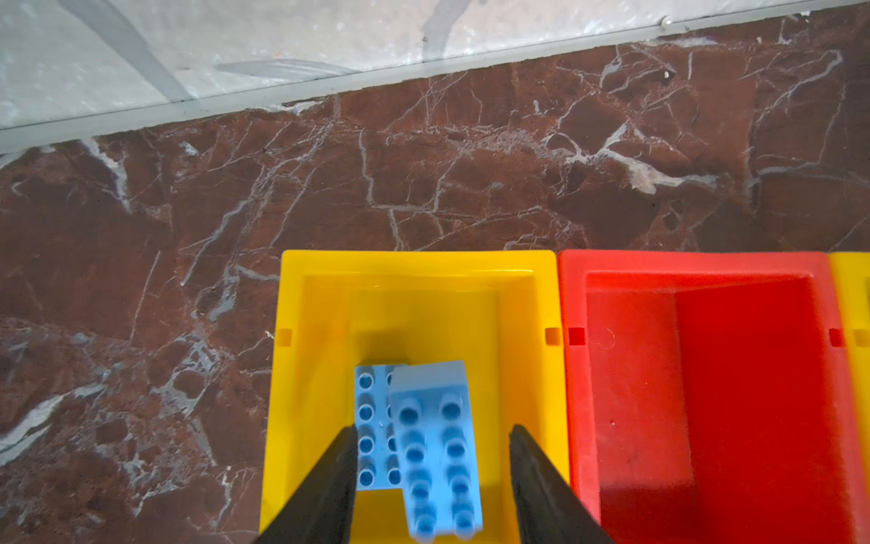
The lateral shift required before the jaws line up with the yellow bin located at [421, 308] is 0.6 cm left.
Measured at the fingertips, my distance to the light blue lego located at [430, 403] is 3.0 cm.
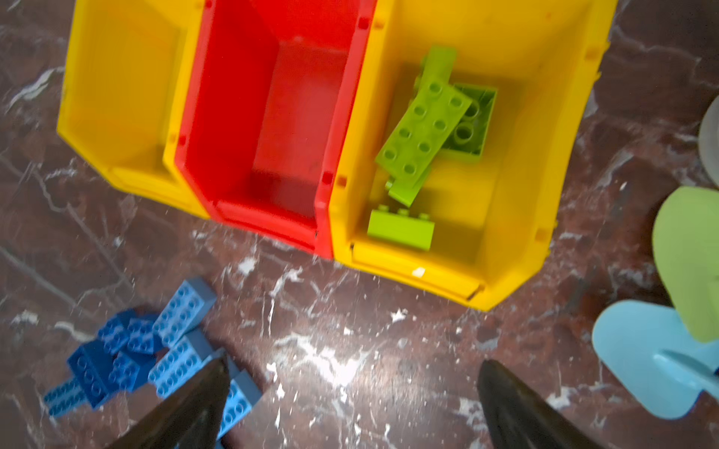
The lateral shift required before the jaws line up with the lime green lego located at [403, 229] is 4.2 cm right.
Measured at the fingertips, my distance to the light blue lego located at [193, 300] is 22.2 cm.
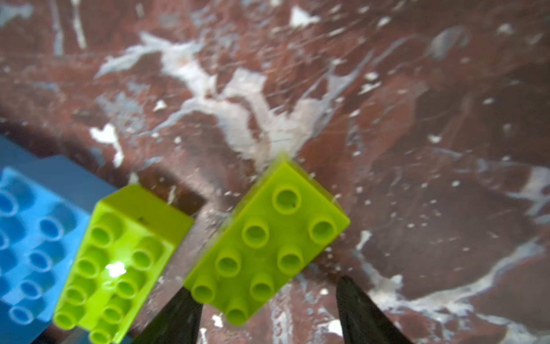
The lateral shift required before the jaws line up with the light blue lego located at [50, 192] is 7.8 cm left.
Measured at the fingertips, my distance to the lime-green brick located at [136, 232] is 6.1 cm.
